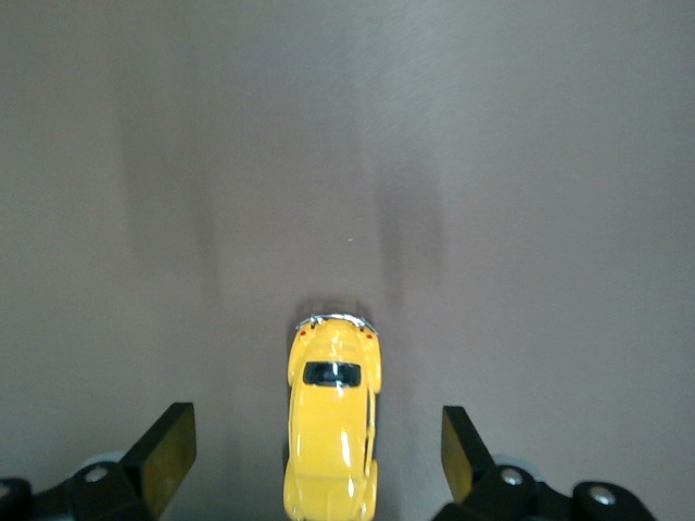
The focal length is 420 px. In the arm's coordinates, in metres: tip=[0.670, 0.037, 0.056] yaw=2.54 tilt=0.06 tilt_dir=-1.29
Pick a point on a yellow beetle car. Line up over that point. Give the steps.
Yellow beetle car: pixel (333, 424)
Spot straight below the gripper: (327, 394)
Offset right in the image ≈ 0.003 m
Offset up in the image ≈ -0.013 m
Image right, in the arm's axes = (cos(yaw), sin(yaw)) = (cos(2.54), sin(2.54)) = (-0.824, 0.566)
Image up, in the arm's axes = (-sin(yaw), cos(yaw)) = (-0.566, -0.824)
Move = offset right × image right + offset up × image up = 0.003 × (-0.824, 0.566) + (-0.013) × (-0.566, -0.824) = (0.005, 0.012) m
Target = tip + move = (0.670, 0.037) + (0.005, 0.012) = (0.675, 0.049) m
Length of the move = √(0.005² + 0.012²) = 0.013 m
Lined up already (within 0.02 m)? 0.013 < 0.02, so yes
